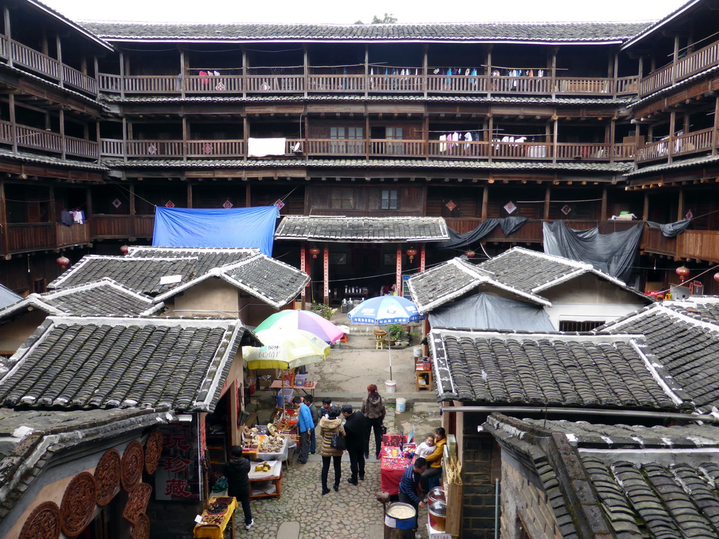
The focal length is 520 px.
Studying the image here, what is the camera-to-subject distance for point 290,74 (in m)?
27.8

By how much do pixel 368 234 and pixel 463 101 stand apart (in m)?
8.05

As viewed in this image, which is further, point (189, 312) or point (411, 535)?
point (189, 312)

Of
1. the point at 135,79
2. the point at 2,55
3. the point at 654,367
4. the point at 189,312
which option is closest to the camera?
the point at 654,367

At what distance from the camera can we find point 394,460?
9.95 m

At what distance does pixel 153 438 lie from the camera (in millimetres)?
6883

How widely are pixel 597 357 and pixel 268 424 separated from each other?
710cm

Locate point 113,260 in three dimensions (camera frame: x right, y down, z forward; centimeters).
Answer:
(-795, -31, 1681)

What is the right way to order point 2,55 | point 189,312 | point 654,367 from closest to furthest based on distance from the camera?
point 654,367 < point 189,312 < point 2,55

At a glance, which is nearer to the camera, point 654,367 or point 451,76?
point 654,367

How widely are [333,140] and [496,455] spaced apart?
64.8ft

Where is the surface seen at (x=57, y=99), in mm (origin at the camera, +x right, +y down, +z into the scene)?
(-12691, -7165, 21891)

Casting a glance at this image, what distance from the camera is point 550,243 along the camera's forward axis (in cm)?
2344

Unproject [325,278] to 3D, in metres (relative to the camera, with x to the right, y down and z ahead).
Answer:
(-1.59, 0.44, 24.25)

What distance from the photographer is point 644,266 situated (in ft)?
82.2

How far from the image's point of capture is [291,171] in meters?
25.7

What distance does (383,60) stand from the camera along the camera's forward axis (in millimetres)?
27281

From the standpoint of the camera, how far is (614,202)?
90.7 feet

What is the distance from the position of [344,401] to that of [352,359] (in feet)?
12.9

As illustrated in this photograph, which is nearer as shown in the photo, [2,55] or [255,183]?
[2,55]

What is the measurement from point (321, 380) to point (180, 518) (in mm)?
8009

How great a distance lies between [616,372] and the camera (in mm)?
8164

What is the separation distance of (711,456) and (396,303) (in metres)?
10.5
